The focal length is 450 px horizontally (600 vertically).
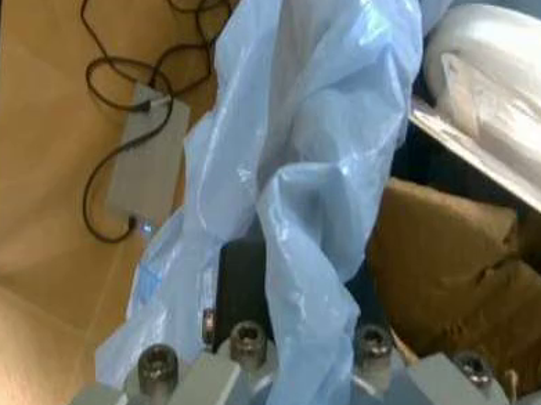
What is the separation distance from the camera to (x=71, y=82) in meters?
1.030

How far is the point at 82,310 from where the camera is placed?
86.9 cm

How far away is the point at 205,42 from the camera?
48.58 inches

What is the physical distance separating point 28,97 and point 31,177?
151 mm

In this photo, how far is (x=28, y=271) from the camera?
85.3cm

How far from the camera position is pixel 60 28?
3.496 feet

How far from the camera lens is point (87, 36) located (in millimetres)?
1090

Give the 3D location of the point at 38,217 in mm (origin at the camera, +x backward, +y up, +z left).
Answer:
(-896, -23, 473)

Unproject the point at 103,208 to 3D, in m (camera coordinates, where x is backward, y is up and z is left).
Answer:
(-0.953, -0.009, 0.359)

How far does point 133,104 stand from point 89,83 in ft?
0.391

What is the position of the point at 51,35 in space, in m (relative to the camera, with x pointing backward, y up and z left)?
(-1.051, 0.296, 0.515)

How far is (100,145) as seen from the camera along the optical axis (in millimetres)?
1005

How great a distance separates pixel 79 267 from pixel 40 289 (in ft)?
0.260

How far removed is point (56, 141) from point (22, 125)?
72 millimetres

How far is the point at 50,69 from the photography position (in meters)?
1.019

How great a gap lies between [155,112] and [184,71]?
6.56 inches

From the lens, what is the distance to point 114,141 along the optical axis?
1021 mm
